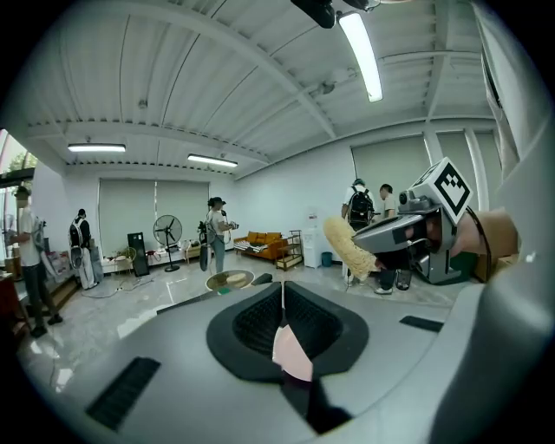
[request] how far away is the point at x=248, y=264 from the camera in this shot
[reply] 3.23 m, roughly.
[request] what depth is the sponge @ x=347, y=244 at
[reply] Its depth is about 0.16 m.
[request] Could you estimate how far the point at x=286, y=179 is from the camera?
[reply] 3.51 m or so.
